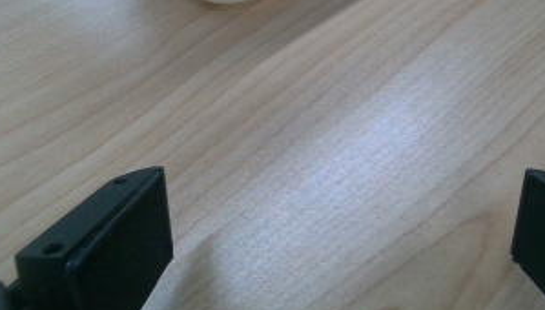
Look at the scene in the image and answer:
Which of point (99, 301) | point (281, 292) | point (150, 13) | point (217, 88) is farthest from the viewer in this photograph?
point (150, 13)

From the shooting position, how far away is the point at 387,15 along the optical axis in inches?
6.11

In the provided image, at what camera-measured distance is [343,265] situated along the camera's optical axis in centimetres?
10.9

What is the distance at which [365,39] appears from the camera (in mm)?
150

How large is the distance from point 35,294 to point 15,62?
13.0 cm

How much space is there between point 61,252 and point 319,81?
10.2cm

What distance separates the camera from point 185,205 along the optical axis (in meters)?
0.123

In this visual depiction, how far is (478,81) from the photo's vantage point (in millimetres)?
135

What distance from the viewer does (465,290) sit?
0.101 meters

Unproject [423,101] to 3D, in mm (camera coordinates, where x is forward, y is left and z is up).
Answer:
(133, -53, 19)

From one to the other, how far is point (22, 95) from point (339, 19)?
122 mm

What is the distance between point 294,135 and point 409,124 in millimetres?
39

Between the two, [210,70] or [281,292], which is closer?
[281,292]

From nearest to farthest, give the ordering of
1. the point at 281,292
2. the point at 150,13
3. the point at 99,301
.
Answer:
the point at 99,301 < the point at 281,292 < the point at 150,13

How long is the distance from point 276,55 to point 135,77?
5.3 centimetres

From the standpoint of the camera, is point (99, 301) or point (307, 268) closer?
point (99, 301)

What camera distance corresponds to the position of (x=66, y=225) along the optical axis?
0.070m

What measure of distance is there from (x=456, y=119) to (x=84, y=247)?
0.376ft

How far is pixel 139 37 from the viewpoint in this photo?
0.162 metres

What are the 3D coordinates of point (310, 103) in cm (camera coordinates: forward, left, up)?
(13.7, -1.4, 1.8)

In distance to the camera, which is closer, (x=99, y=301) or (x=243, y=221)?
(x=99, y=301)

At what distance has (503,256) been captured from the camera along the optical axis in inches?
4.12

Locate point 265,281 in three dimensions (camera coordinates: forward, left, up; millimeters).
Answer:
(109, 2, -35)
